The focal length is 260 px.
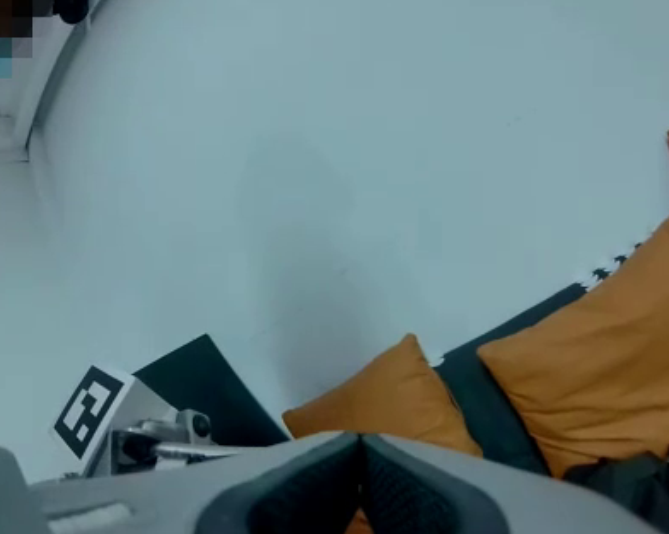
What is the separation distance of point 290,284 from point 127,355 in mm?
969

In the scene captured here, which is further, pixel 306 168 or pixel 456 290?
pixel 306 168

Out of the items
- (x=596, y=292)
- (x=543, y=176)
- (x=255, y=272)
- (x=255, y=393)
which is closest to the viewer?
(x=596, y=292)

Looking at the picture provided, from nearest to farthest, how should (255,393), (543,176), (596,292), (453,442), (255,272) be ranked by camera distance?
(596,292)
(453,442)
(543,176)
(255,272)
(255,393)

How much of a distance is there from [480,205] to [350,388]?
49.3 centimetres

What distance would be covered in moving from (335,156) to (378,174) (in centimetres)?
10.8

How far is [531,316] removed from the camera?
45.8 centimetres

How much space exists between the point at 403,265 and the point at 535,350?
317 mm

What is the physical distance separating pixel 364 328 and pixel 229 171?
0.54 metres

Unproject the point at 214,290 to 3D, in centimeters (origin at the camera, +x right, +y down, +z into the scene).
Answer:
(-36.1, 6.5, 74.2)

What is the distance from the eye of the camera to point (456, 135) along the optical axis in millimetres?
489

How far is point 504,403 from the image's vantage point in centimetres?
43.2

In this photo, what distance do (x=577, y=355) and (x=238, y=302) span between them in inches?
31.31

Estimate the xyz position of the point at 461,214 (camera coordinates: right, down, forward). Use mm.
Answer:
(265, -118, 506)

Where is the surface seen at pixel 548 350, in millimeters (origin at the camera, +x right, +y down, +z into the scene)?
(356, 129, 328)

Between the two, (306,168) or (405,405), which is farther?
(306,168)

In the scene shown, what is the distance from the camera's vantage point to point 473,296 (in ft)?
1.70

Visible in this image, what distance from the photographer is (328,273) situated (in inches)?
24.38

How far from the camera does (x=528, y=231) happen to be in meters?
0.46

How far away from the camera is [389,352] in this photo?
0.53m

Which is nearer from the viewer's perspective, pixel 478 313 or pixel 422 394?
pixel 422 394

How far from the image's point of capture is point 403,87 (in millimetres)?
509

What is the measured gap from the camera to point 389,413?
454mm
